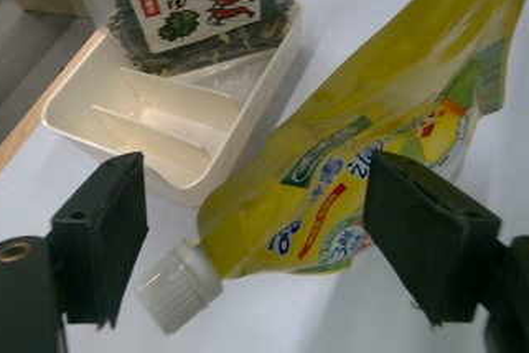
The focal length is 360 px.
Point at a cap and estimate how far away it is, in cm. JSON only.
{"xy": [178, 286], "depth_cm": 10.2}
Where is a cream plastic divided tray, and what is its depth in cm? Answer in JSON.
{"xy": [183, 117], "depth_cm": 35.9}
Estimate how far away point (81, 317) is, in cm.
7.3
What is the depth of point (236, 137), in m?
0.293
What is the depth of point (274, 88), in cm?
34.0
